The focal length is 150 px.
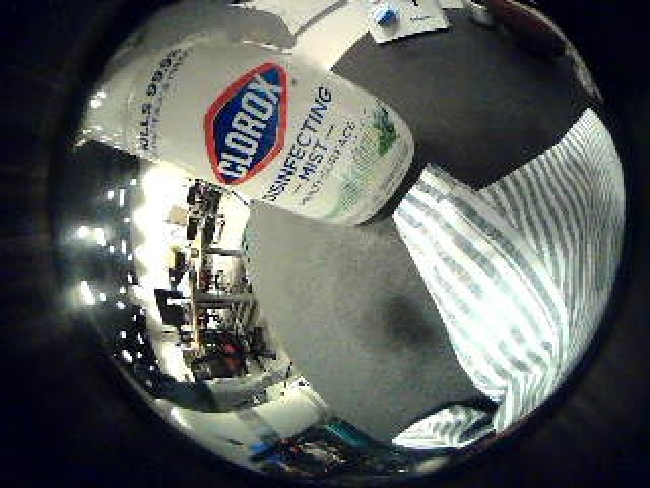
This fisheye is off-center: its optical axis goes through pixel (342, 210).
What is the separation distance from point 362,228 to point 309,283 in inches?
3.65

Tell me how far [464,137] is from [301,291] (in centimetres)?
24.0

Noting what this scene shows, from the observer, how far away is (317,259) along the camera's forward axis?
0.166 metres

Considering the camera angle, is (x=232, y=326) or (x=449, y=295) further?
(x=232, y=326)

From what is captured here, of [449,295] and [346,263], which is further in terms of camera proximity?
[346,263]

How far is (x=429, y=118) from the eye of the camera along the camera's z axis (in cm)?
12.9

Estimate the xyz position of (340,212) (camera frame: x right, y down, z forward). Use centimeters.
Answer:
(-0.3, 0.5, 11.8)

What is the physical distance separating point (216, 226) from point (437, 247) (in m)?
4.498

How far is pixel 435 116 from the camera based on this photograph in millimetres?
126

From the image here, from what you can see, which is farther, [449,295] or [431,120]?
[431,120]

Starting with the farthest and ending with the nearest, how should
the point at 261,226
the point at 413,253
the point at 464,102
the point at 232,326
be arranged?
the point at 232,326 > the point at 261,226 > the point at 464,102 > the point at 413,253

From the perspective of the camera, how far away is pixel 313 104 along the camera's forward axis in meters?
0.073

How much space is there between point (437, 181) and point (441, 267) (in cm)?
4.6

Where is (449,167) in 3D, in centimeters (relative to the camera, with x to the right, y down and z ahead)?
(8.8, -3.2, 10.9)

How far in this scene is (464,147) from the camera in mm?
104

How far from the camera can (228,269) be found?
2.287 meters

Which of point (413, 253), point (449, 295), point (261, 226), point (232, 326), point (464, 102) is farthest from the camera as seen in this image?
point (232, 326)

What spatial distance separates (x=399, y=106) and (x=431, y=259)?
0.169m

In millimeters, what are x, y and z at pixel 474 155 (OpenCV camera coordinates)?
(108, -42, 98)

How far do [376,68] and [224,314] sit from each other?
13.130 ft

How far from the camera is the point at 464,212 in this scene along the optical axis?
6.0 centimetres

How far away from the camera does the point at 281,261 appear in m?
0.206

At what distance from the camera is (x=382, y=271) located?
121 millimetres
